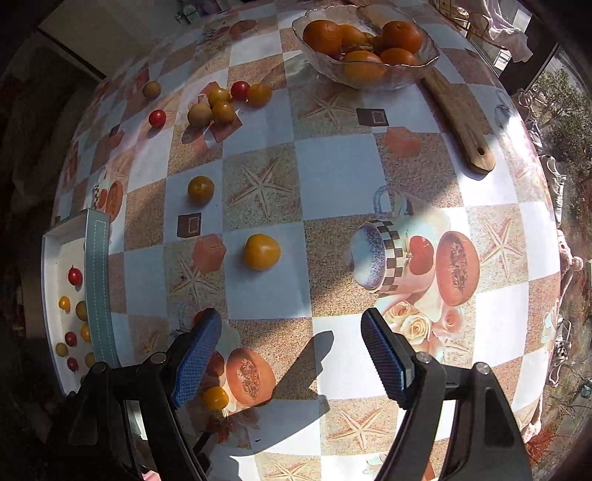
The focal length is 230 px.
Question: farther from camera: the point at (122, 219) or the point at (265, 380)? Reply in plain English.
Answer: the point at (122, 219)

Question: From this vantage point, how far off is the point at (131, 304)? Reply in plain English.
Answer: That's 188 mm.

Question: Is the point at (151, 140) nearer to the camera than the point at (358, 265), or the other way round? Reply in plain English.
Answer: The point at (358, 265).

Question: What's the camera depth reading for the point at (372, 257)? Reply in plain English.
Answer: Somewhere near 146 mm.

